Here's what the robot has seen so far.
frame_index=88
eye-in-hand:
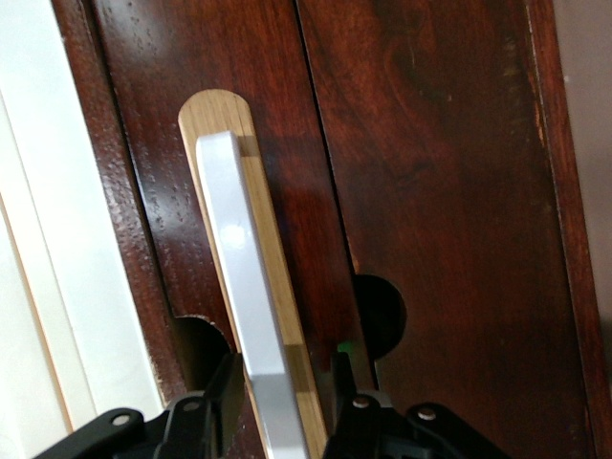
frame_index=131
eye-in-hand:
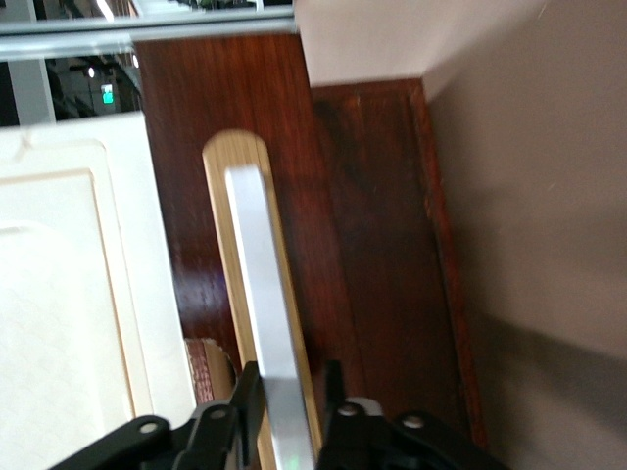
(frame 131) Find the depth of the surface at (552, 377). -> Its depth is about 20.8 cm.
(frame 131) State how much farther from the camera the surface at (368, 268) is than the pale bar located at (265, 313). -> 13.6 cm behind.
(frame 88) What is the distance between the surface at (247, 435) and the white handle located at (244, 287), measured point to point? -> ~8.4 cm
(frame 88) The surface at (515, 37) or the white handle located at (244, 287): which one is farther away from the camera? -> That would be the surface at (515, 37).
